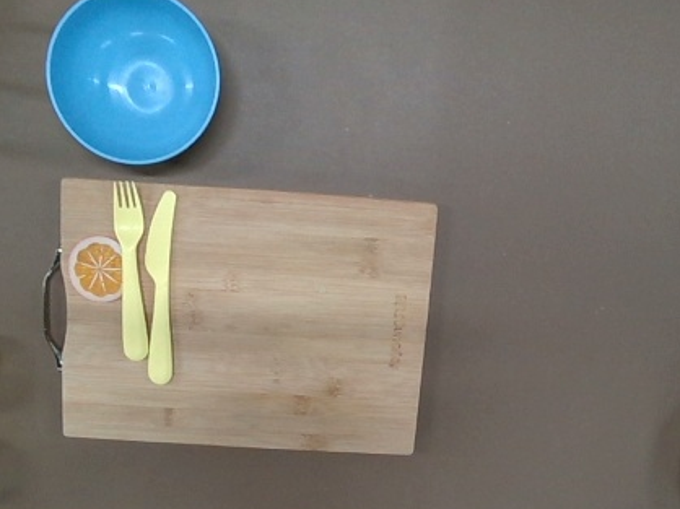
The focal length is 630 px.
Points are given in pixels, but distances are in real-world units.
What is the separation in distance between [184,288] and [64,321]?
4.66 inches

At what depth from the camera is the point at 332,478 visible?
599mm

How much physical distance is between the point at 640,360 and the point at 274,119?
1.360ft

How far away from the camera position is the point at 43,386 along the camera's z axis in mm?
575

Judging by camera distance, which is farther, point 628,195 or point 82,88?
point 628,195

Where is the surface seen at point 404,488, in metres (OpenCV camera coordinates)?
(0.063, 0.230, 0.604)

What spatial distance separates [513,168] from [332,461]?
32.2cm

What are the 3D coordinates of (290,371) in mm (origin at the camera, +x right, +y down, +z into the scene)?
(-46, 108, 573)

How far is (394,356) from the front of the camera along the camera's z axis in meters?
0.576

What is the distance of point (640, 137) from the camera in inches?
22.95

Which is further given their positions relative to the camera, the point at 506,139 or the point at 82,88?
the point at 506,139

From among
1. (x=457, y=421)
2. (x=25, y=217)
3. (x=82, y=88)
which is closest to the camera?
(x=82, y=88)

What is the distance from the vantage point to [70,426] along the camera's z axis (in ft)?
1.866

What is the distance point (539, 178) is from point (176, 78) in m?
0.331

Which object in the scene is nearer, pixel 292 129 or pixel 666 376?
pixel 292 129

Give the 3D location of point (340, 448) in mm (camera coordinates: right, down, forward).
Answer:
(1, 182, 582)

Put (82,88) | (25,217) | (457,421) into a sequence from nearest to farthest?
(82,88) < (25,217) < (457,421)

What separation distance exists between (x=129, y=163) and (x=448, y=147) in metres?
0.275

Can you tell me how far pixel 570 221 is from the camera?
0.587 metres

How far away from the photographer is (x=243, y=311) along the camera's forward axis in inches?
22.24

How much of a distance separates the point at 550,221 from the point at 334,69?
0.240m

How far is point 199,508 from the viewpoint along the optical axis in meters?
0.594

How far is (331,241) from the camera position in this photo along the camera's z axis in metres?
0.563
